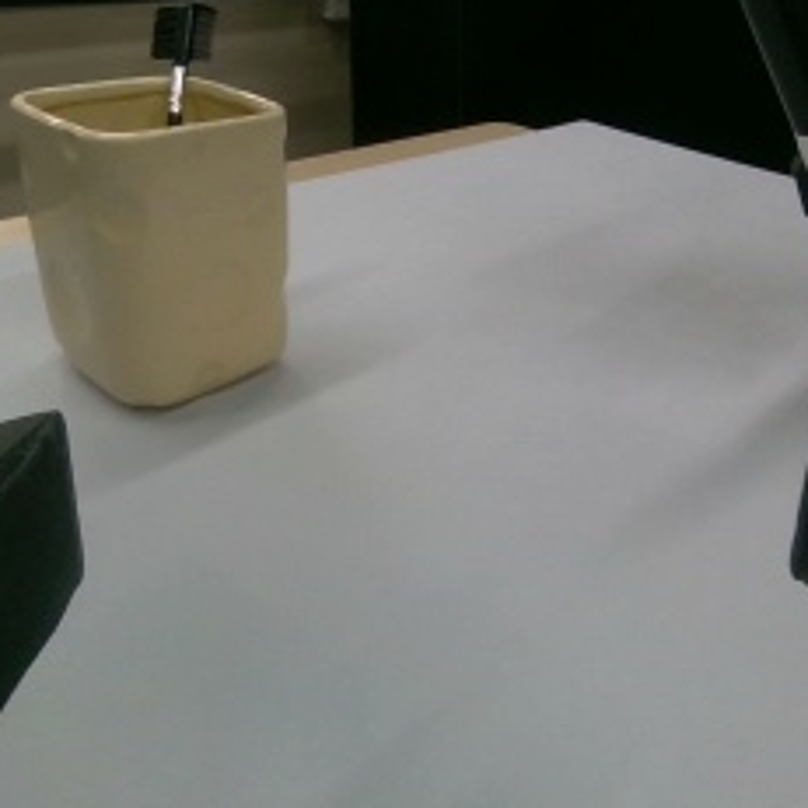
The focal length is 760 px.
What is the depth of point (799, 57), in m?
0.244
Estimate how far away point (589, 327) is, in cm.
37.8
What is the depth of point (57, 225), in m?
0.270
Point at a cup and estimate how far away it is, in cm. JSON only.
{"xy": [155, 197], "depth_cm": 25.0}
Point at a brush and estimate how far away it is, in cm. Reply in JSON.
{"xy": [183, 22], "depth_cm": 30.9}
